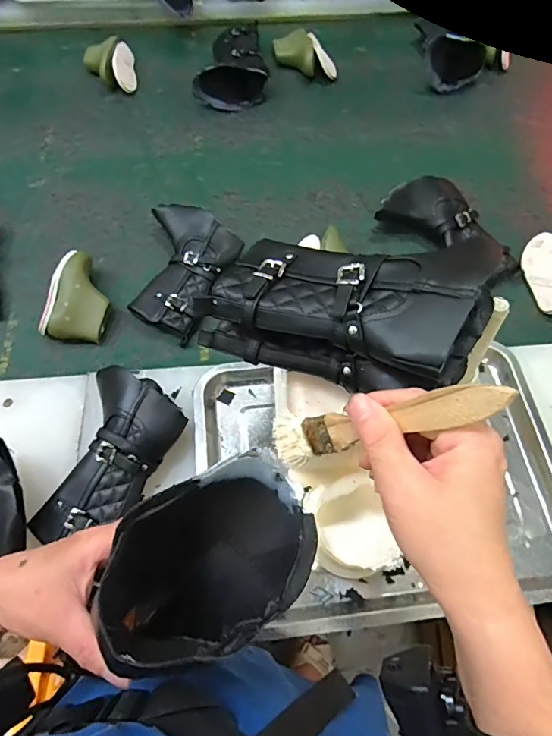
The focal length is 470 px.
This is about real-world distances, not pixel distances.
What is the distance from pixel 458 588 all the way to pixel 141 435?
1.193ft

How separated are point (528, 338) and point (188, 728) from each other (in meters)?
0.616

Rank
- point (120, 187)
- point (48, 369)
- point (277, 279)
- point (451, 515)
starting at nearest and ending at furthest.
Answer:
point (451, 515) → point (277, 279) → point (48, 369) → point (120, 187)

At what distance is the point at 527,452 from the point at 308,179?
0.553 meters

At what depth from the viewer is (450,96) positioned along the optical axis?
3.000 feet

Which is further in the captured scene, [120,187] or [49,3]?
[49,3]

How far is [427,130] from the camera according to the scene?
0.867 meters

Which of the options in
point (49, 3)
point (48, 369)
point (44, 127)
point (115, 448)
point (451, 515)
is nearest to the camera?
point (451, 515)

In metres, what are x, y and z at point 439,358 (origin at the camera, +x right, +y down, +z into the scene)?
(0.102, -0.006, 0.292)

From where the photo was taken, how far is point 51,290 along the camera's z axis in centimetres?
64.0

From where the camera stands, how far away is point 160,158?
82.1cm

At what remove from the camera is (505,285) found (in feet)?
2.310

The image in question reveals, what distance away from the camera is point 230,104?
0.875 m

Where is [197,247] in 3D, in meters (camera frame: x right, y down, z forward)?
(-0.115, -0.176, 0.683)

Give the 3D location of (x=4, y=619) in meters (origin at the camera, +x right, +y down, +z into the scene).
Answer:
(-0.152, 0.141, 0.262)

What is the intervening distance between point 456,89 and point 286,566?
3.287ft

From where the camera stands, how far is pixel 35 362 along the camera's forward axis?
0.628 metres

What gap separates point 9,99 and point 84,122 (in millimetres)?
176

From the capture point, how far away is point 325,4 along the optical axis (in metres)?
1.004

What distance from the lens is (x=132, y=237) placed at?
740mm

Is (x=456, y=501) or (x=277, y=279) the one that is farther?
(x=277, y=279)

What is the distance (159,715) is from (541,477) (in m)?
0.436

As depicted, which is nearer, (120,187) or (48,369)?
(48,369)
